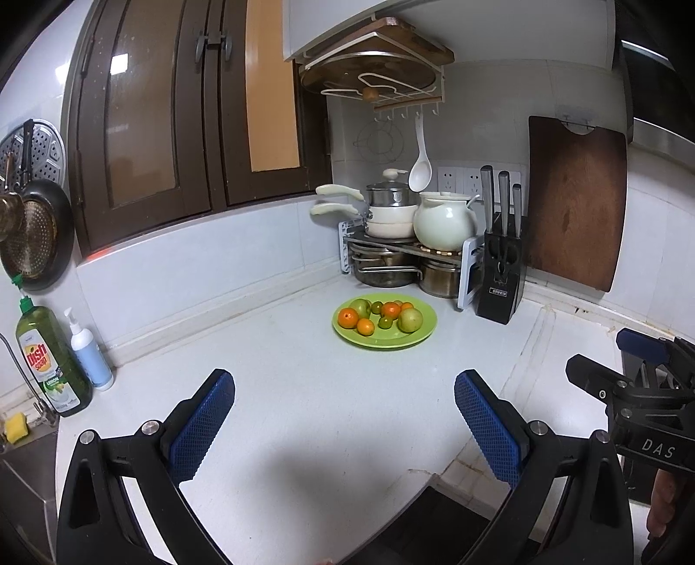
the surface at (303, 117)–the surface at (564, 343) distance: 0.916 m
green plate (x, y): (424, 337)
